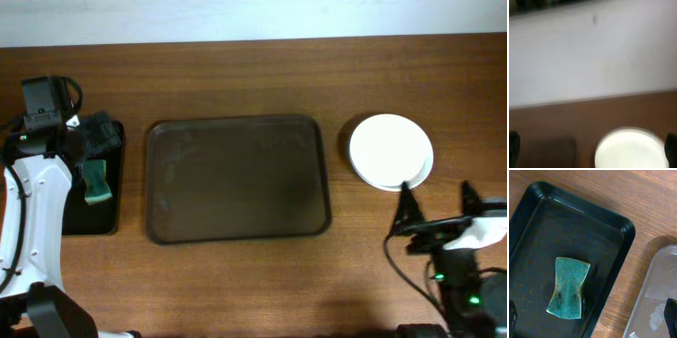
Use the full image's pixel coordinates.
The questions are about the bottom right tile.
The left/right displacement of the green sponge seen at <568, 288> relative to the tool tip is 3.6 cm left.
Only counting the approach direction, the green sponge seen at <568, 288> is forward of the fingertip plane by 11.9 cm.
